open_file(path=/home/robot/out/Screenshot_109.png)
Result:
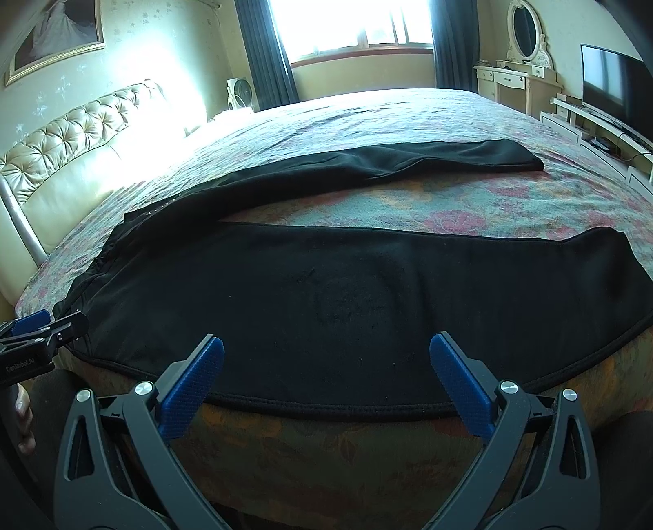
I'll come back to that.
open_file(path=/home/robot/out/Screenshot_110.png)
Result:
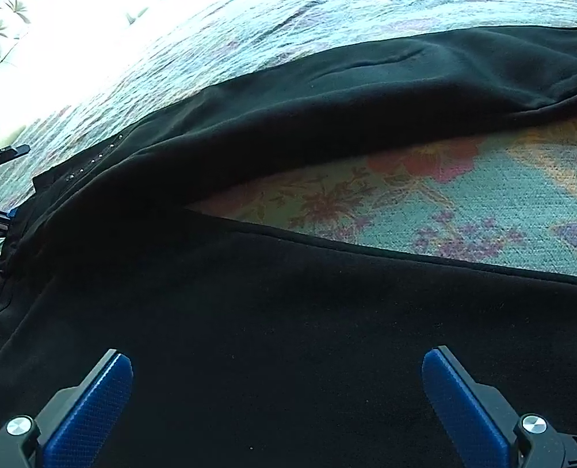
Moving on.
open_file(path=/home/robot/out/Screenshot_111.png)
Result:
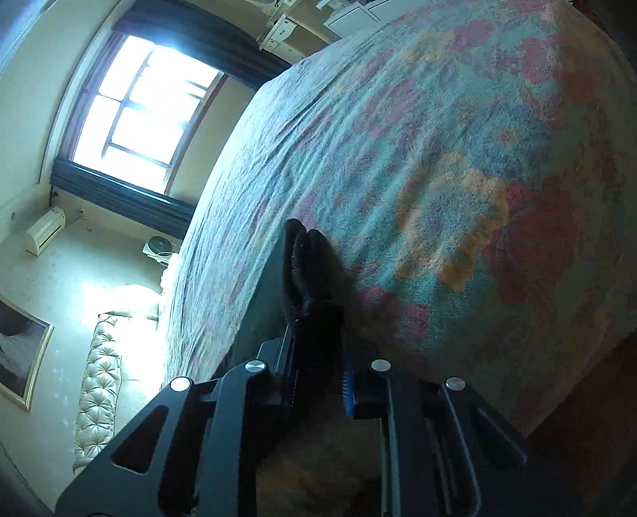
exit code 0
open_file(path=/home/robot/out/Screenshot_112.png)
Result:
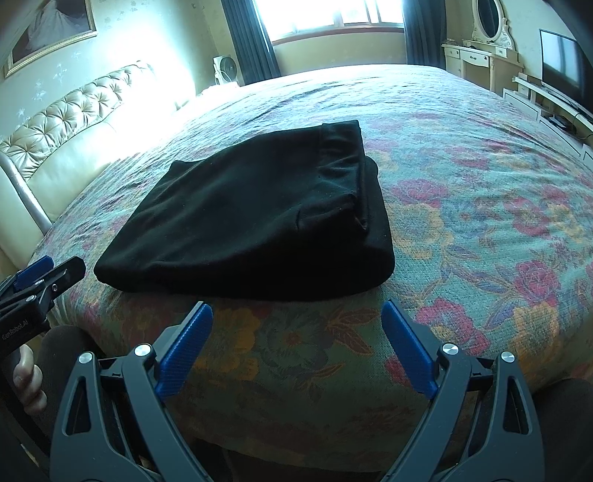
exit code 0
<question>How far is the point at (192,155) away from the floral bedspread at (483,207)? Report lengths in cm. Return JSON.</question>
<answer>{"value_cm": 54.8}</answer>
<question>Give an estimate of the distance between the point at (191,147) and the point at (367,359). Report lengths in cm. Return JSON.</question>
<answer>{"value_cm": 57.1}</answer>
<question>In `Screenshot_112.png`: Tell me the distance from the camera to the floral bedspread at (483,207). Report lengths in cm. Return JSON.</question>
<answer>{"value_cm": 21.0}</answer>
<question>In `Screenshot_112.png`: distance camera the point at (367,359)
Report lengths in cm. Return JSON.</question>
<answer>{"value_cm": 14.6}</answer>
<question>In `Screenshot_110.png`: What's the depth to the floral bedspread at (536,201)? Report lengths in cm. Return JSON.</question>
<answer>{"value_cm": 16.1}</answer>
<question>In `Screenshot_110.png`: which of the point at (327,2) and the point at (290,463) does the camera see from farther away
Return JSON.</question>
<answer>{"value": "point at (327,2)"}</answer>
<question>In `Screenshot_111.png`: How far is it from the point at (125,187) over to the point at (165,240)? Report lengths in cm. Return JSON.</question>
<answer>{"value_cm": 92.0}</answer>
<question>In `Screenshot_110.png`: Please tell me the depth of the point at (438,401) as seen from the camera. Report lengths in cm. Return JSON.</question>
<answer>{"value_cm": 9.1}</answer>
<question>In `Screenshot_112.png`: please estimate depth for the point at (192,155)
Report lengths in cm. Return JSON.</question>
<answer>{"value_cm": 45.1}</answer>
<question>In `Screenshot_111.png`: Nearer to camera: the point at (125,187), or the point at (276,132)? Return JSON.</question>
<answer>{"value": "point at (276,132)"}</answer>
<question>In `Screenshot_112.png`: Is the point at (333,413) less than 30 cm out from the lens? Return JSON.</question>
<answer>{"value": true}</answer>
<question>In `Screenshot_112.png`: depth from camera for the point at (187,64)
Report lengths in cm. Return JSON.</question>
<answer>{"value_cm": 160.8}</answer>
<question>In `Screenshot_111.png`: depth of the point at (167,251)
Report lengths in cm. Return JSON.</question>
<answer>{"value_cm": 253.2}</answer>
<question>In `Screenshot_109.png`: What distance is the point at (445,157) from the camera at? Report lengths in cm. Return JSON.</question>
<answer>{"value_cm": 35.0}</answer>
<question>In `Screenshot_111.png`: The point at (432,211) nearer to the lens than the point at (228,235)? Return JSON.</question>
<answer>{"value": true}</answer>
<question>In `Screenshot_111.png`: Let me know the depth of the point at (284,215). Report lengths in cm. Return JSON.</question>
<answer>{"value_cm": 27.6}</answer>
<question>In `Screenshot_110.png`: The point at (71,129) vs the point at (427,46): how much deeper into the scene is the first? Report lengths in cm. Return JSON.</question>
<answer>{"value_cm": 29.7}</answer>
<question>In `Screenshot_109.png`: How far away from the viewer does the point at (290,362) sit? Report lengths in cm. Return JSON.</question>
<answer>{"value_cm": 16.0}</answer>
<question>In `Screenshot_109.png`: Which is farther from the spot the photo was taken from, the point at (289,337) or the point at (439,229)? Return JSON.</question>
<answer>{"value": "point at (439,229)"}</answer>
